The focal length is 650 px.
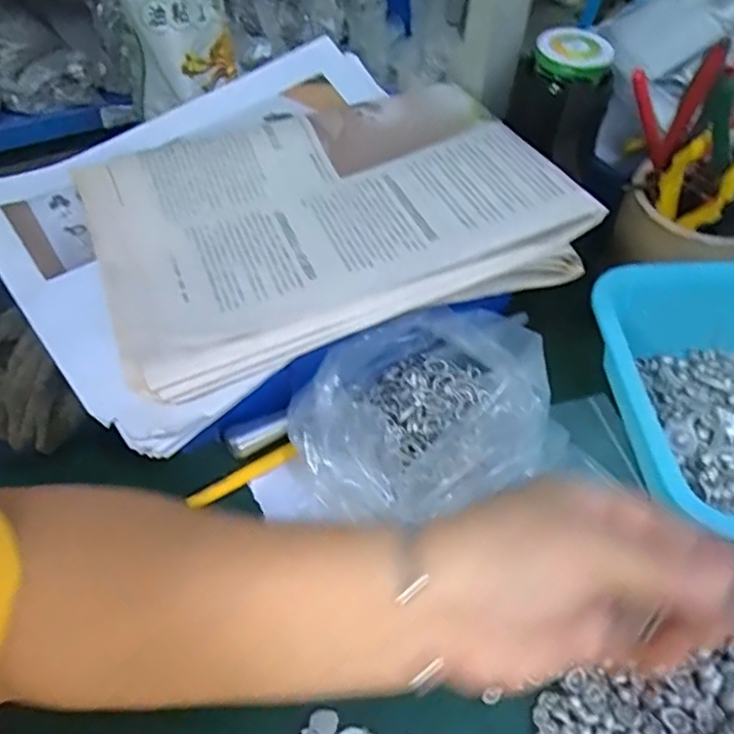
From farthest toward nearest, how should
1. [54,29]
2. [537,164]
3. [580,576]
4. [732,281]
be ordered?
[54,29], [732,281], [537,164], [580,576]

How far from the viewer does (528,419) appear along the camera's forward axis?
0.41m

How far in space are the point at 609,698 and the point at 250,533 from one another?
0.685ft

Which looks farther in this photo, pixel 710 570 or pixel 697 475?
pixel 697 475

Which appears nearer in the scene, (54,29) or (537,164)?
(537,164)

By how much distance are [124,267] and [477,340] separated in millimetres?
228

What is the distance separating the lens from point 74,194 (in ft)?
1.40

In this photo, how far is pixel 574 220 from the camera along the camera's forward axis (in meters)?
0.38

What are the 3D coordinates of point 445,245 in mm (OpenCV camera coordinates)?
(45, -70, 372)

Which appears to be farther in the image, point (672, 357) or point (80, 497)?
point (672, 357)

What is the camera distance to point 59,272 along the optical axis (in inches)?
15.45

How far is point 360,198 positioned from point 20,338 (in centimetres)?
21.8

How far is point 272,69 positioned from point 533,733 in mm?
464

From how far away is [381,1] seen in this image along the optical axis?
1.74m

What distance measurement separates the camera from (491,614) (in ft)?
0.73

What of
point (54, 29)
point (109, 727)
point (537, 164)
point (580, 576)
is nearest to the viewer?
point (580, 576)

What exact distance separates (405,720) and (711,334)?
1.115ft

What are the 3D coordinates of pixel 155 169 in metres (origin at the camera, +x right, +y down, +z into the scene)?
(-0.137, -0.128, 0.420)

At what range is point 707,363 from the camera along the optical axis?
0.47 m

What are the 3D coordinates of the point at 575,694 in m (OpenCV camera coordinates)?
(0.107, 0.168, 0.333)

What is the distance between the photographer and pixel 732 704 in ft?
1.01

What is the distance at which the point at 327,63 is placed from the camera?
490 mm

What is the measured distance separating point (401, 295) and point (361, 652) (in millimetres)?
190
